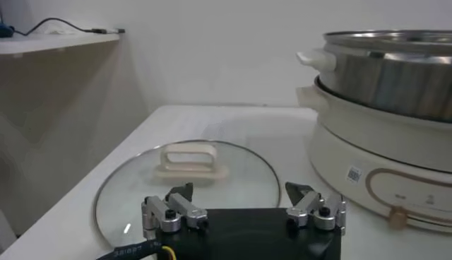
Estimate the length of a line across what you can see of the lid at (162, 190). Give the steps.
True size ≈ 28.7 cm
Edges: (94, 208), (268, 163)
Apparent size = √((268 − 94)² + (208 − 163)²) = 180 px
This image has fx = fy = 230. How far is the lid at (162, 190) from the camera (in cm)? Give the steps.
Distance from the camera = focal length × true size ÷ apparent size = 230 × 28.7 ÷ 180 = 36.7 cm
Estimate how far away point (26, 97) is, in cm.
75.4
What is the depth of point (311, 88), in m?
0.378
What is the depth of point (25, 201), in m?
0.964
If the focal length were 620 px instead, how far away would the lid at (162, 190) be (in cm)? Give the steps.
Distance from the camera = focal length × true size ÷ apparent size = 620 × 28.7 ÷ 180 = 98.9 cm
